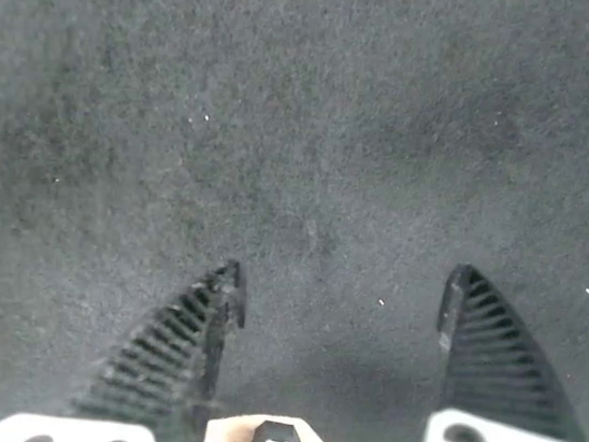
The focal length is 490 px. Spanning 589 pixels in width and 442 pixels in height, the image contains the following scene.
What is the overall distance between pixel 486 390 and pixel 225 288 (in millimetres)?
61

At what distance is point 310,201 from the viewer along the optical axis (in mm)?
173

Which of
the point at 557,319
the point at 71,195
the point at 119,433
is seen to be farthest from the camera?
the point at 557,319

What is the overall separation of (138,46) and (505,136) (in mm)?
122

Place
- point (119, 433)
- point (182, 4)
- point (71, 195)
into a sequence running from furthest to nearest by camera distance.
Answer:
1. point (71, 195)
2. point (182, 4)
3. point (119, 433)

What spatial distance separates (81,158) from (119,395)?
10.4 cm

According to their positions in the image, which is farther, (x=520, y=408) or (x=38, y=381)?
(x=38, y=381)

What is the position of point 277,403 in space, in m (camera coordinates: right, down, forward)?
(-0.007, 0.078, 0.211)

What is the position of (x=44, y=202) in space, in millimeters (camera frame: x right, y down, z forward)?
(-89, -7, 172)

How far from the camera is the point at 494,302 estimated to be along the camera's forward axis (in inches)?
4.28

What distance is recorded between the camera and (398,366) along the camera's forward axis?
20.3 centimetres

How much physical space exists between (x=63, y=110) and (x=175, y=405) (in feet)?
0.38

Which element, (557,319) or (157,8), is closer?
(157,8)

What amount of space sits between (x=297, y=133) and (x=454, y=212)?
6.2 centimetres

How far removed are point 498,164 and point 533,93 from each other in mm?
25

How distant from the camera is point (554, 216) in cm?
17.6

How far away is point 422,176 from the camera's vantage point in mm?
169

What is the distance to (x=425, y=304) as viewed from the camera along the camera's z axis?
191mm

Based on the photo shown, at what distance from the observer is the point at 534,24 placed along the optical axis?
0.492 feet

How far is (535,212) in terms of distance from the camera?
6.89 inches

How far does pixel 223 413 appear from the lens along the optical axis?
21.4 cm

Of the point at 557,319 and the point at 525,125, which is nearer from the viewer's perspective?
the point at 525,125

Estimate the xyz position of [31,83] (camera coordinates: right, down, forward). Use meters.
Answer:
(-0.085, -0.045, 0.155)
